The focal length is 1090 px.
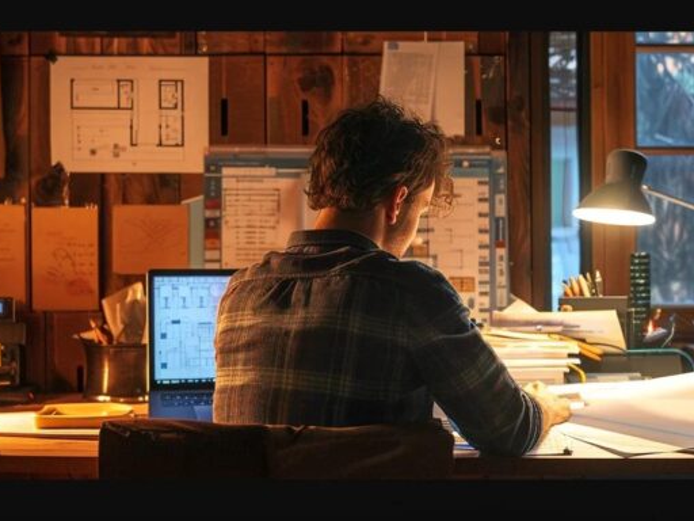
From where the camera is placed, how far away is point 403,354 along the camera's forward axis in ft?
5.18

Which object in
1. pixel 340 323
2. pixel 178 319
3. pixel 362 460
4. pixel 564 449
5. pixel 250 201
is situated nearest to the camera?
pixel 362 460

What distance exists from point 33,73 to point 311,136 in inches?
30.7

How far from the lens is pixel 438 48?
3.01 meters

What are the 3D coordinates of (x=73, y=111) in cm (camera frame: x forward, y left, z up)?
(301, 74, 40)

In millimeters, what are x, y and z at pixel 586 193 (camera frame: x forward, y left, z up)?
(3115, -688, 193)

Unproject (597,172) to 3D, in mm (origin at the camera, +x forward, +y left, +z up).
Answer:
(3112, -719, 251)

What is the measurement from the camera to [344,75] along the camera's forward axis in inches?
119

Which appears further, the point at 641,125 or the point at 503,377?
the point at 641,125

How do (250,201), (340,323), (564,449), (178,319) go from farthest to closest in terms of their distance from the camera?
(250,201) → (178,319) → (564,449) → (340,323)

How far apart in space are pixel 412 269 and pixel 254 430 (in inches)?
17.5

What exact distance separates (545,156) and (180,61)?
104 centimetres

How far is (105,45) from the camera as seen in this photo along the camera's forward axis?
9.94 feet

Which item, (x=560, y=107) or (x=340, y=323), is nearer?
(x=340, y=323)

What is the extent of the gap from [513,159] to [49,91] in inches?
50.6

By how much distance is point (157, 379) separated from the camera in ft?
7.93

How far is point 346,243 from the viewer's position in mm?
1681

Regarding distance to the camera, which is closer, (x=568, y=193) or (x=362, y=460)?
(x=362, y=460)

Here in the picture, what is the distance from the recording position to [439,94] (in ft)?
9.85

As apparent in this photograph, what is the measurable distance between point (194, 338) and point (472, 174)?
0.98 meters

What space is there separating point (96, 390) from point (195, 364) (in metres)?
0.43

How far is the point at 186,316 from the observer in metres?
2.43

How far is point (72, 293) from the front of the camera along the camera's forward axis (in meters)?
3.01
